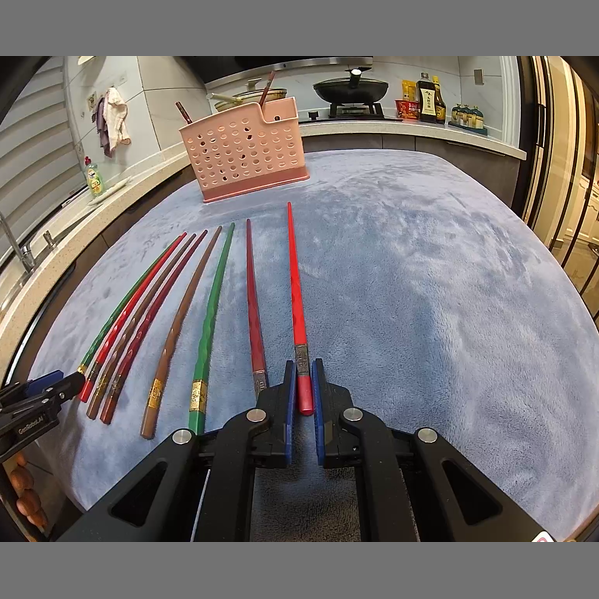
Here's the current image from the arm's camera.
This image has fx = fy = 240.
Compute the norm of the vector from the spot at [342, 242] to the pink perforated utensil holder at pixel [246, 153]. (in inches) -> 9.3 inches
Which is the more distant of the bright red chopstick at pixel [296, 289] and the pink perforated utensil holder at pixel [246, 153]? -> The pink perforated utensil holder
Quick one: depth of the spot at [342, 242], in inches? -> 7.9 inches
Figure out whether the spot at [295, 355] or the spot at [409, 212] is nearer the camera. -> The spot at [295, 355]
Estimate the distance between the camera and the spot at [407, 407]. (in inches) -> 3.9 inches
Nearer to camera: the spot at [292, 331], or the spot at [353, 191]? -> The spot at [292, 331]
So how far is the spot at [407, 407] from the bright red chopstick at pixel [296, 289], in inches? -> 4.1 inches
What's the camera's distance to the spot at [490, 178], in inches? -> 25.2 inches
